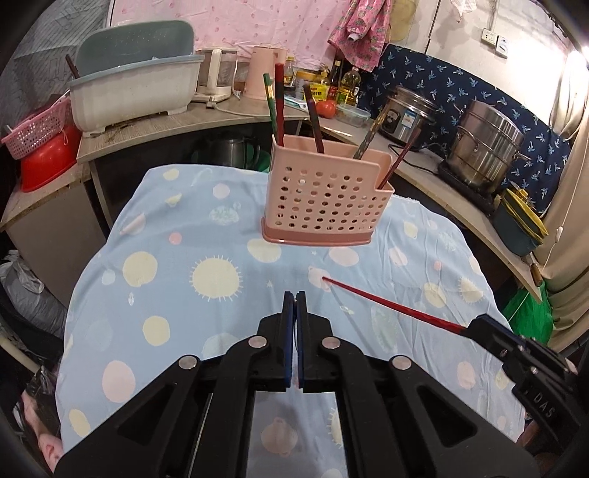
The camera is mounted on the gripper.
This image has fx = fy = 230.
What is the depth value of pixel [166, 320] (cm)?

21.6 centimetres or so.

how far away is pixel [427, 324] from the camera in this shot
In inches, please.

11.1 inches, roughly.

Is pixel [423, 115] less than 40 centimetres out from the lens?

Nope

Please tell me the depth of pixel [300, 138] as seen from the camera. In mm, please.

Estimated at 295 millimetres.

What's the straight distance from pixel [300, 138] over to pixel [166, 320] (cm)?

roughly 29.0 centimetres

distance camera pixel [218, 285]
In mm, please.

Its depth is about 267 millimetres.

